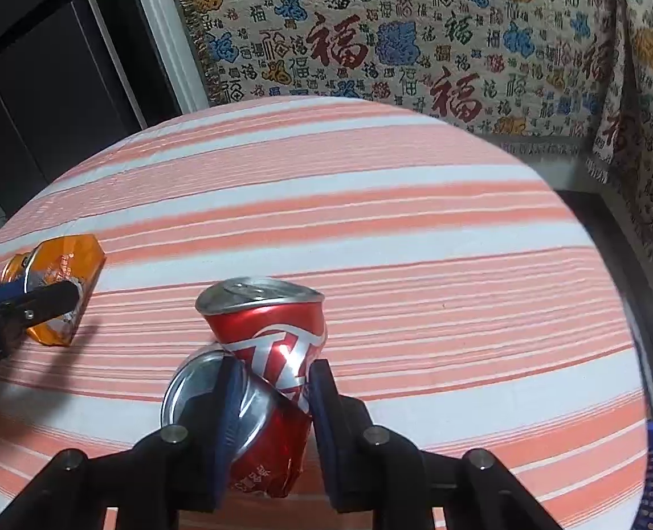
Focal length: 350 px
**Question:** How much larger is the depth of the spot at pixel (36, 398) than that of the spot at pixel (275, 465)? Round it.
**Answer:** 6 cm.

**Question:** Determine whether the spot at pixel (396, 483) or the patterned cloth at (451, 7) is closer to the camera.
**Answer:** The spot at pixel (396, 483).

**Question:** Camera-to-crushed red can at (268, 382) range? Round it.
**Answer:** 11 cm.

**Question:** Tell me how much more distant the spot at pixel (336, 111) is than the spot at pixel (183, 237). Round it.
**Answer:** 13 cm.

**Question:** The spot at pixel (293, 254) and the spot at pixel (123, 19): which one is nearer to the camera?
**Answer:** The spot at pixel (293, 254).

